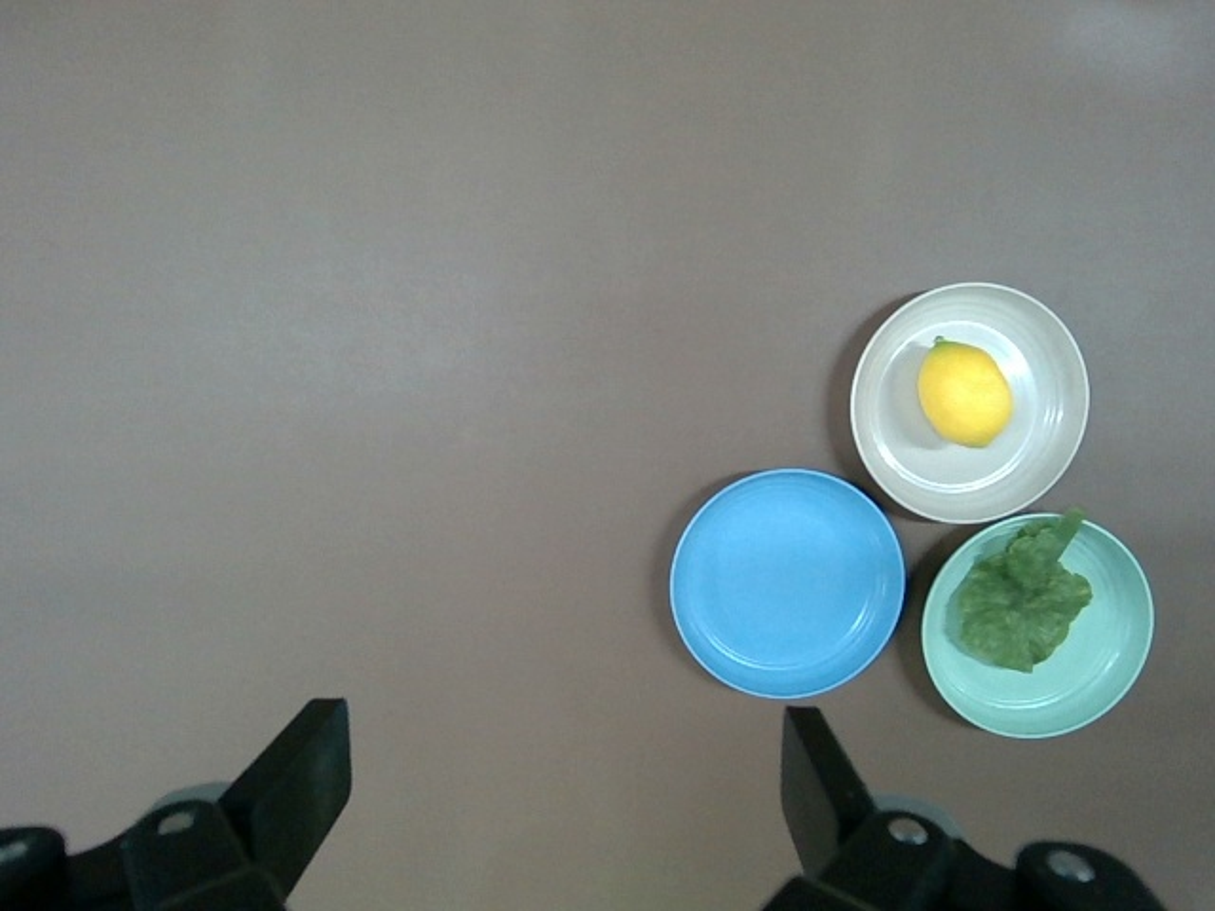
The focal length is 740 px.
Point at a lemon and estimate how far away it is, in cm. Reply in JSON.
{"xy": [967, 393], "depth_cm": 56.7}
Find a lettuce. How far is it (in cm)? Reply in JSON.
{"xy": [1024, 594], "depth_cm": 62.6}
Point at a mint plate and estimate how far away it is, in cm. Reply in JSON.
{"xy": [1121, 661], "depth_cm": 64.0}
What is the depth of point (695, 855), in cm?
67.0
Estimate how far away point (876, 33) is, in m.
0.60
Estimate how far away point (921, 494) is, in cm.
62.0
